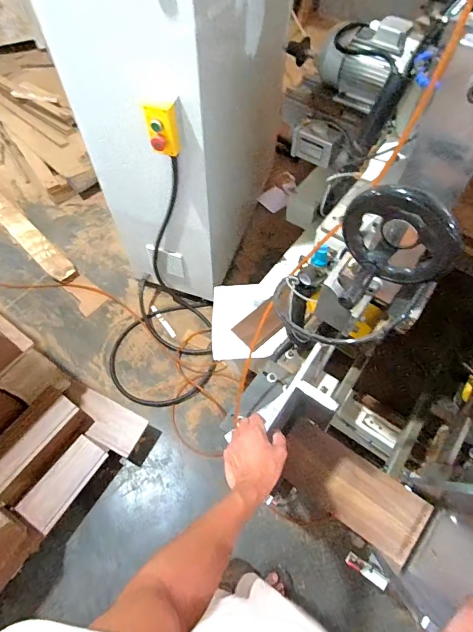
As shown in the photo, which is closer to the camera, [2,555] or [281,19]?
[2,555]

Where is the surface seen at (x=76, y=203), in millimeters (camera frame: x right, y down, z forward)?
(-858, -604, 2023)

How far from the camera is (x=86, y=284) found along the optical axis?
5.764ft

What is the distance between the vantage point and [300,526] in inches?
50.46

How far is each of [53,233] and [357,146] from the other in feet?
5.203

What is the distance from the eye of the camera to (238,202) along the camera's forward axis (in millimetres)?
1559

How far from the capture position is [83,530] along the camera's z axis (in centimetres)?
123.8

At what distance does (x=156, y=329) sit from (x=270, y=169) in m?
1.099

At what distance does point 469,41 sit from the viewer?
24.0cm

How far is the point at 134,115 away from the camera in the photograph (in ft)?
3.274

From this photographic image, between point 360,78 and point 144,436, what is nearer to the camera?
point 360,78

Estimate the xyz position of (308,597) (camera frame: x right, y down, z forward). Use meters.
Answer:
(0.231, 0.898, 1.202)

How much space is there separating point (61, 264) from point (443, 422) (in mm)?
1656

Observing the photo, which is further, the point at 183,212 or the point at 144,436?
the point at 144,436

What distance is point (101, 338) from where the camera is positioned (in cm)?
161.6

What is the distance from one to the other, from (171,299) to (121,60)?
3.223ft

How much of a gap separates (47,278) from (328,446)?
4.890 ft

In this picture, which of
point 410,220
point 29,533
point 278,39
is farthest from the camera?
point 278,39

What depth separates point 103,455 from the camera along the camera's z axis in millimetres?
1299

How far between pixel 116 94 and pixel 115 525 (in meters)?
1.314

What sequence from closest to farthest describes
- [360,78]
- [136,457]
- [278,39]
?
[360,78] < [136,457] < [278,39]

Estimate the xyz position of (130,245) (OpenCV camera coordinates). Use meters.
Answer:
(-0.418, -0.276, 1.479)

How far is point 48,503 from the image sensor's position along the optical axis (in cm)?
121.0
